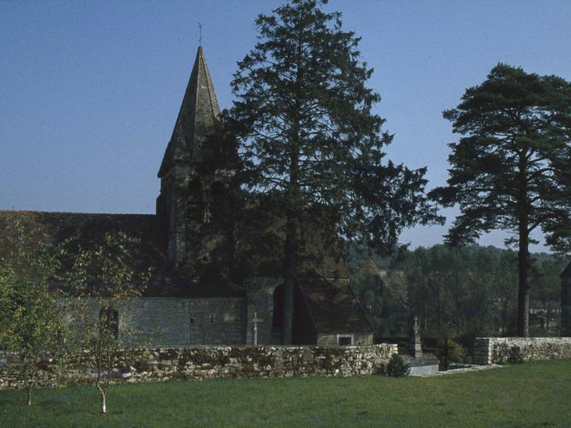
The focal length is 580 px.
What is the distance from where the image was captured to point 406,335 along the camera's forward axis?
5497 cm

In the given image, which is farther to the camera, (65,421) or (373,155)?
(373,155)

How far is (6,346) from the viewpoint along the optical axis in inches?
552

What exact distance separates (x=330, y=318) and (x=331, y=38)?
40.6 feet

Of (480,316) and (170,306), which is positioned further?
(480,316)

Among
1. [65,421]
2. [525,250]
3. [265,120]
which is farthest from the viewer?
[525,250]

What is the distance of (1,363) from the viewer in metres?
14.1

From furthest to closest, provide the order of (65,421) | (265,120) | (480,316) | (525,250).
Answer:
(480,316)
(525,250)
(265,120)
(65,421)

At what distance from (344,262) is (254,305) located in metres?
4.93

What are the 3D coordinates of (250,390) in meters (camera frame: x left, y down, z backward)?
(0.87, 4.42, -14.50)

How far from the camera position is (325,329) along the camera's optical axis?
2604 centimetres

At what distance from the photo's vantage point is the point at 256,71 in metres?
23.8

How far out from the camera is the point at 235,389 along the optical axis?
1468 centimetres

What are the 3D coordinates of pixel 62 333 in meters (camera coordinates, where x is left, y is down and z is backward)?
(4.88, 2.63, -12.74)

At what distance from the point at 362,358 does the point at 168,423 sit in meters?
9.13

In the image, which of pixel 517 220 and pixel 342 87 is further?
pixel 517 220

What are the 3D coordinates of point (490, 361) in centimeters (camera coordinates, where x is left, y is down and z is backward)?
(-830, 599, -2346)

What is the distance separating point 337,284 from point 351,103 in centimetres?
941

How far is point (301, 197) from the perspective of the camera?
22.2 m

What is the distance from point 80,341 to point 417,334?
12.8m

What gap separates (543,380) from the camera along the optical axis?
61.7 ft

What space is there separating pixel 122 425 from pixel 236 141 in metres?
15.0

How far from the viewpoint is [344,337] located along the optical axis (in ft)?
86.9
